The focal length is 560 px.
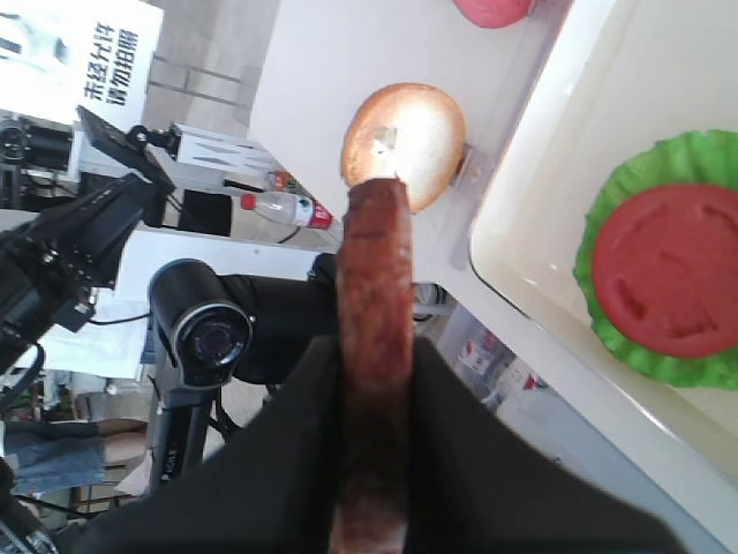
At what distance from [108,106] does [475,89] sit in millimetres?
2405

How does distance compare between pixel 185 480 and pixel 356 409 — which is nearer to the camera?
pixel 185 480

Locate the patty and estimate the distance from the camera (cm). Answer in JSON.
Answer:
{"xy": [375, 369], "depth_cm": 10.1}

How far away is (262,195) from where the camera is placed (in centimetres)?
110.0

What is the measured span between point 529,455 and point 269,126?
26.33 inches

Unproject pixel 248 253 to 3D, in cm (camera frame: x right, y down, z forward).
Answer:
(-22.3, -0.9, 101.4)

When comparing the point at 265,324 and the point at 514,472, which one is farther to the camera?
the point at 265,324

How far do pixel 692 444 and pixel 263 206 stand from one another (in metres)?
0.924

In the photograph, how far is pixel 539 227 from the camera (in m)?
0.367

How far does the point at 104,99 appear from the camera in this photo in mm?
2416

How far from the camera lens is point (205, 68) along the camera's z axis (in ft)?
11.765

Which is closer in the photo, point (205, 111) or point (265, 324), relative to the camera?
point (265, 324)

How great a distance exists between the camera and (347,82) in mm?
564

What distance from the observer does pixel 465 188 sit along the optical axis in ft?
1.354

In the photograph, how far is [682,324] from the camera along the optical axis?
0.259 meters

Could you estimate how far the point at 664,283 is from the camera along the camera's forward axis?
266 mm

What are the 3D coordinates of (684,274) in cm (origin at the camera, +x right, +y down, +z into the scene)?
(14.3, 0.7, 26.0)
